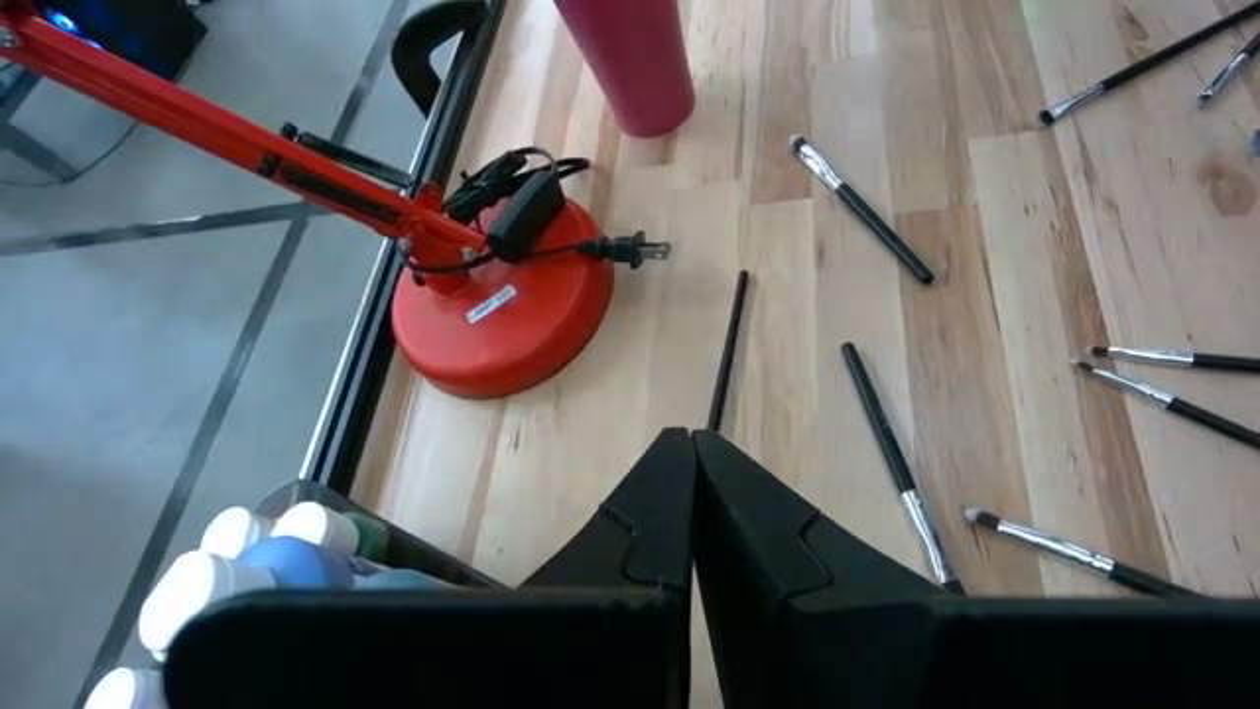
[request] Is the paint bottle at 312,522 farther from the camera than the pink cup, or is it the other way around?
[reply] pink cup
